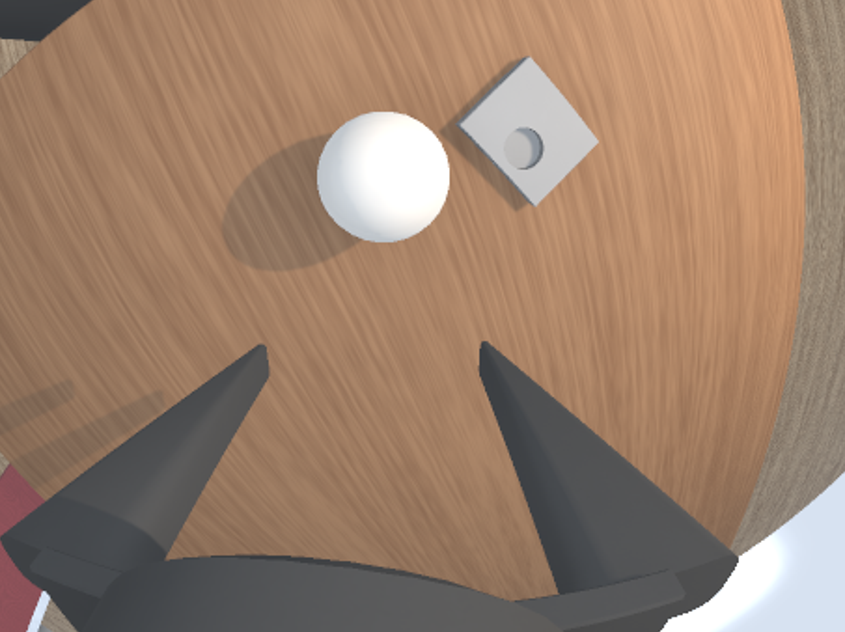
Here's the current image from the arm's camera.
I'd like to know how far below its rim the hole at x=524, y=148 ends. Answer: 0.006 m
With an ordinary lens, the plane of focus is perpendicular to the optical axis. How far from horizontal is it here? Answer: 29 degrees
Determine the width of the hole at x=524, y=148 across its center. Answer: 0.025 m
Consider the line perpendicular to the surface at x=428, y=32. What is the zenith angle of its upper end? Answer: 0 degrees
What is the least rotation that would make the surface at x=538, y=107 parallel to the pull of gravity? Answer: 90 degrees
